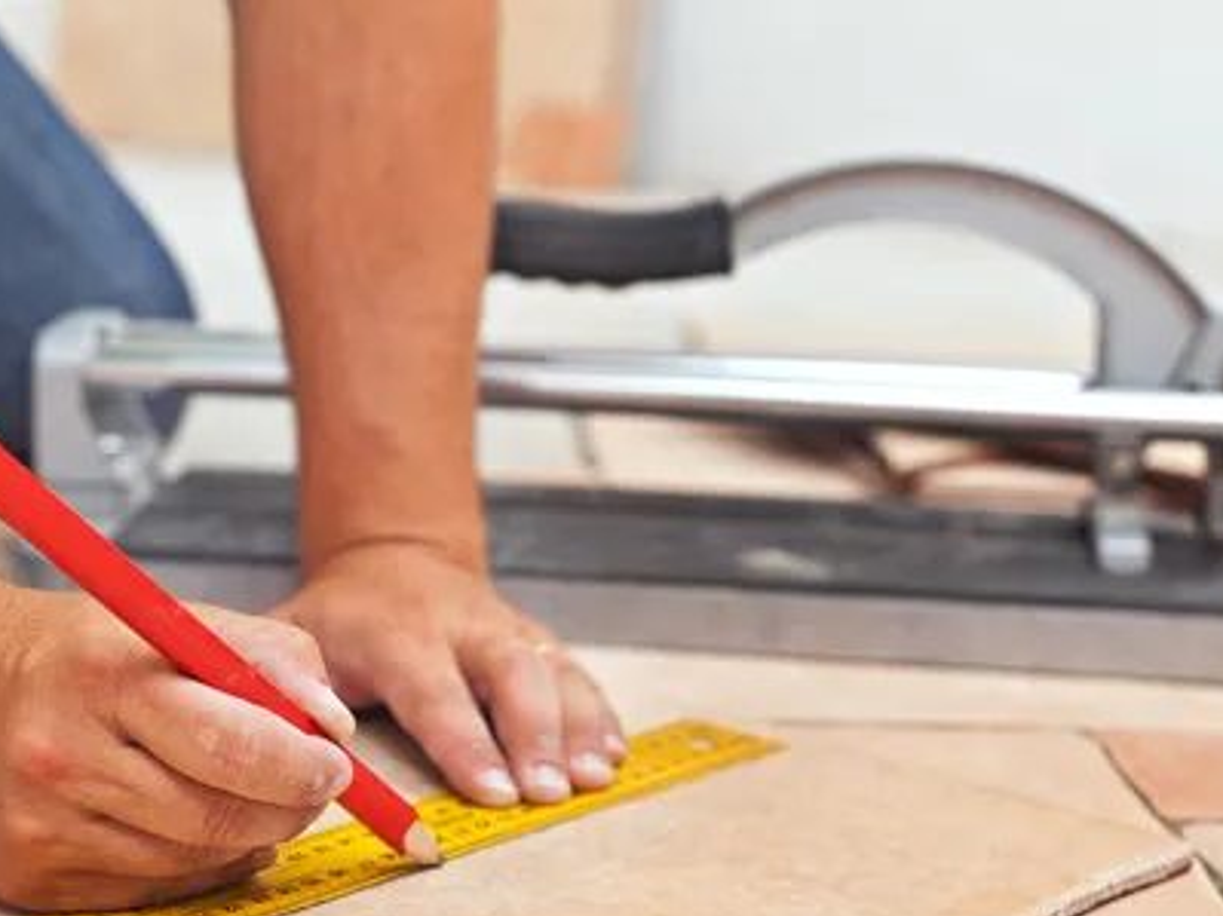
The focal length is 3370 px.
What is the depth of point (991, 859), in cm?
100.8
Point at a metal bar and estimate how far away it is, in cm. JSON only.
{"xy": [718, 387], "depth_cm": 132.3}
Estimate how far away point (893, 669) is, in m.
1.30
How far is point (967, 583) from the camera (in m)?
1.32
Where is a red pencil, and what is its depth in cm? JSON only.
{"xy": [133, 598], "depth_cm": 87.1}
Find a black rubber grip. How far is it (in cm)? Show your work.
Location: (611, 243)
Edges: (495, 240), (731, 243)
Span in pixels = √((731 - 495)² + (243 - 240)²) = 236 px
Real span ≈ 9.2 cm
Depth = focal length × real span / span in pixels = 3370 × 9.2 / 236 = 131.4 cm
